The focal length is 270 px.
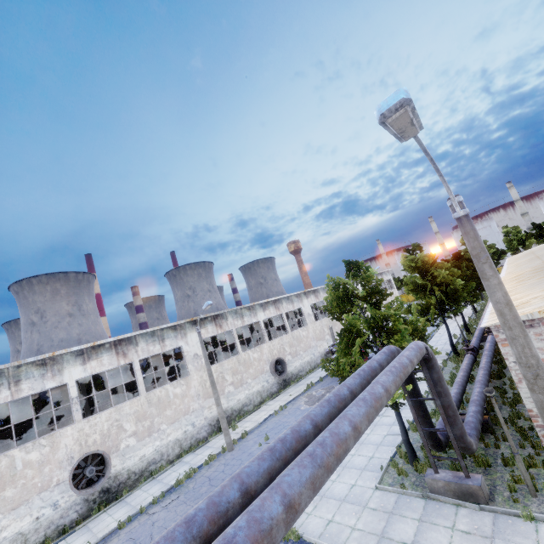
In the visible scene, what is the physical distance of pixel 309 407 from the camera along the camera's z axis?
878 inches

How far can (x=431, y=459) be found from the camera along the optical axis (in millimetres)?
10055

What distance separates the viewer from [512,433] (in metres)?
11.7

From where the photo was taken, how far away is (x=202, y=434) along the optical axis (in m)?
22.5

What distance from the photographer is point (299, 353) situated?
33.8 metres

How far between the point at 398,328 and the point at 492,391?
12.1 feet

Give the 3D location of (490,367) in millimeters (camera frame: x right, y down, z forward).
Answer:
(12950, 5680, 16156)

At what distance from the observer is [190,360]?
23.9 m

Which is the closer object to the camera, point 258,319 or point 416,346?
point 416,346

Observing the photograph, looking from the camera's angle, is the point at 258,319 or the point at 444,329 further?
the point at 444,329

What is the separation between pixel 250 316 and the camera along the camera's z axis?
3031cm

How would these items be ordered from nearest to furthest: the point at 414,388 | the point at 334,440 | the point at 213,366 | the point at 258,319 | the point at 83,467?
the point at 334,440 → the point at 414,388 → the point at 83,467 → the point at 213,366 → the point at 258,319

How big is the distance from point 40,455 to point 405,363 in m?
20.6

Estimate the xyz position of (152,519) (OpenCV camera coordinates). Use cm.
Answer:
(-615, 1275, 1400)

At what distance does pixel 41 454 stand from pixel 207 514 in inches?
723

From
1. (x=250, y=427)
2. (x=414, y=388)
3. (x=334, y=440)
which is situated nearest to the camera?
(x=334, y=440)

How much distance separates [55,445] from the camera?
1636 centimetres

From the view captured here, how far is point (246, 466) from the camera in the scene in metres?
5.08

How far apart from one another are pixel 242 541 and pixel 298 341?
31686 mm

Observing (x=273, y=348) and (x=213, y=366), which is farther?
(x=273, y=348)

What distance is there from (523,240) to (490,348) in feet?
221

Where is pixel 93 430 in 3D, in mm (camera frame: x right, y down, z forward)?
(-11697, 10363, 17781)

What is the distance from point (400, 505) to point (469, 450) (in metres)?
3.18
